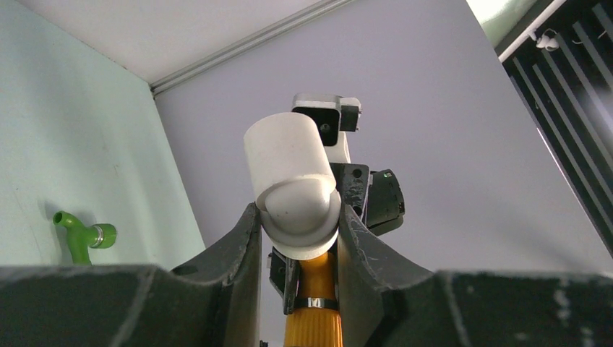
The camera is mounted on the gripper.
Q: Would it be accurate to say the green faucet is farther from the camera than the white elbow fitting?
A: Yes.
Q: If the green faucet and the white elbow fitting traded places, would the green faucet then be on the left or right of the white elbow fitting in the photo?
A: Right.
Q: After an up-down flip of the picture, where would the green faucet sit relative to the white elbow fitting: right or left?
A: Left.
